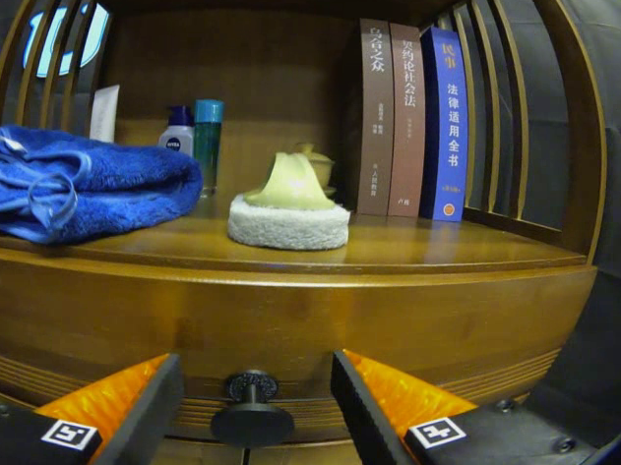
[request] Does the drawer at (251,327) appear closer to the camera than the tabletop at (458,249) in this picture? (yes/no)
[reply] yes
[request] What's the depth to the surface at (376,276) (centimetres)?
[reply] 15.2
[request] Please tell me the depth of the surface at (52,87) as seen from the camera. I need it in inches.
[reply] 10.3
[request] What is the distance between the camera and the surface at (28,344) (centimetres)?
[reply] 11.3
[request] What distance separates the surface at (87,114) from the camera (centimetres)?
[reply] 36.1
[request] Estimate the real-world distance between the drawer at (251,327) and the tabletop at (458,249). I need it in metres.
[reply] 0.145
